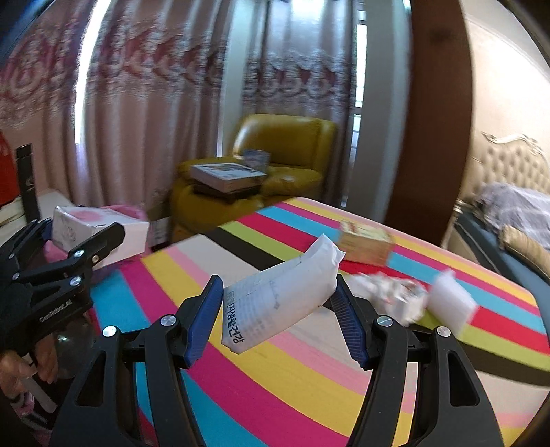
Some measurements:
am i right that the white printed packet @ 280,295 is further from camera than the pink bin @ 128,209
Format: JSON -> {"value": false}
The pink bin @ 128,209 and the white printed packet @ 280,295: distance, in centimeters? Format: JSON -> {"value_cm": 46.0}
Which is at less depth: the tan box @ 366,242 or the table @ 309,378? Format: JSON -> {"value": "table"}
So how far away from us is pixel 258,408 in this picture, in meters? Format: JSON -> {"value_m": 0.133}
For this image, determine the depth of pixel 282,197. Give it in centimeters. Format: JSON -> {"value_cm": 106.1}
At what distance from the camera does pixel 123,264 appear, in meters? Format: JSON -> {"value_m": 0.281}
